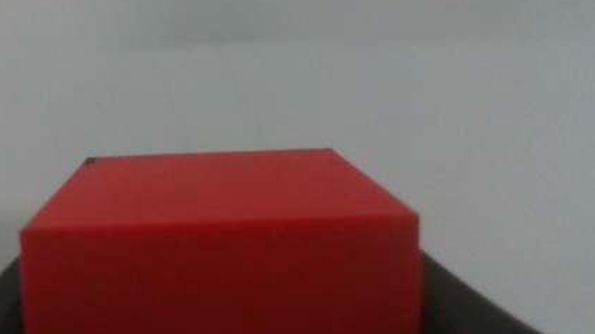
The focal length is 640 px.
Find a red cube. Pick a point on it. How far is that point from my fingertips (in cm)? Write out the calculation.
Where the fingertips would meet: pixel (224, 265), depth ~ 11.9 cm
Red cube: pixel (215, 257), depth ~ 9.2 cm
Forward = object depth - fingertip depth = 9.2 - 11.9 = -2.7 cm
Right of the fingertips ~ -0.2 cm
Down from the fingertips ~ -0.8 cm
Distance = sqrt(forward**2 + right**2 + down**2) = sqrt((-2.7)**2 + (-0.2)**2 + (-0.8)**2) = 2.8 cm
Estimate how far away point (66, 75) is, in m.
0.216
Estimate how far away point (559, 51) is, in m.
0.227
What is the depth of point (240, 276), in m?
0.092
